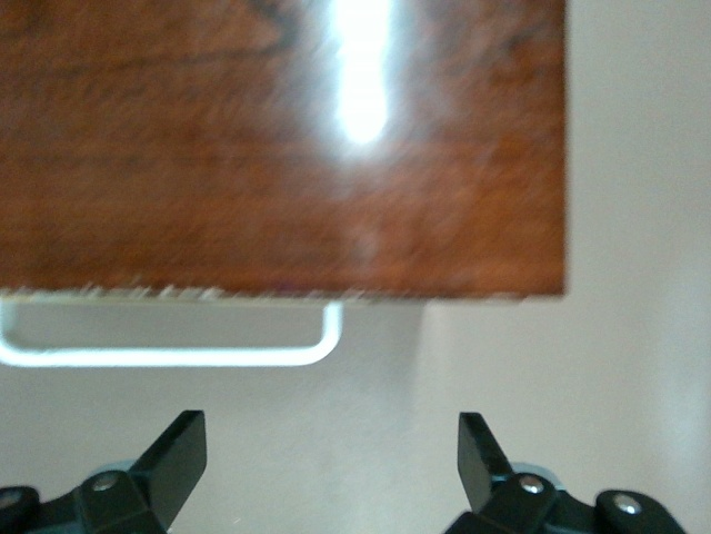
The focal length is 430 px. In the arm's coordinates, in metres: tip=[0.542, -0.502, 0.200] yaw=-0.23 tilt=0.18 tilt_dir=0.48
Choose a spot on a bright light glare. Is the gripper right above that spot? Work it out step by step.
Bright light glare: pixel (361, 19)
Spot straight below the gripper: (331, 434)
Gap right in the picture ≈ 0.013 m
Gap up in the picture ≈ 0.160 m
Picture right, in the arm's axes = (cos(yaw), sin(yaw)) = (cos(-0.23), sin(-0.23)) = (0.974, -0.228)
Picture up, in the arm's axes = (-sin(yaw), cos(yaw)) = (0.228, 0.974)
Move = gap right * picture right + gap up * picture up = 0.013 * (0.974, -0.228) + 0.160 * (0.228, 0.974) = (0.049, 0.153) m
New position = tip + move = (0.542, -0.502) + (0.049, 0.153) = (0.591, -0.349) m
Length of the move = sqrt(0.049^2 + 0.153^2) = 0.161 m
Lined up (within 0.02 m)? 0.161 >= 0.02, so no
